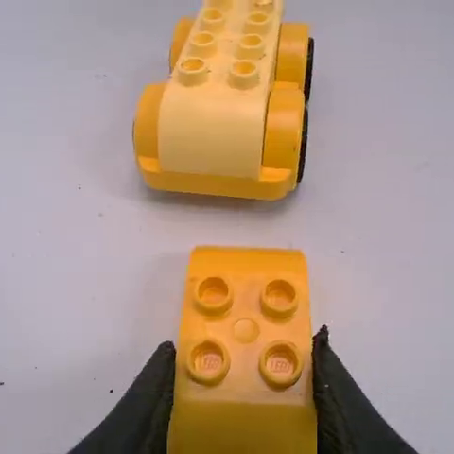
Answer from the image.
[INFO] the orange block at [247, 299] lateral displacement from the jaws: Right: 1 mm
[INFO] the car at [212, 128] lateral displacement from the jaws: Left: 9 mm
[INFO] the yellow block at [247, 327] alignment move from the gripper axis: Right: 1 mm and up: 13 mm
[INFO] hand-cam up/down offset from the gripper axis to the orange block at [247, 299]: Up: 17 mm
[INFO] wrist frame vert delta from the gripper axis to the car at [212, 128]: Up: 52 mm
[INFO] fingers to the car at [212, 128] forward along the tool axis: 42 mm
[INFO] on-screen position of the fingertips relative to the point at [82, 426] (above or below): Above
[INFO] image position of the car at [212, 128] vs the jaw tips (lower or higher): Higher
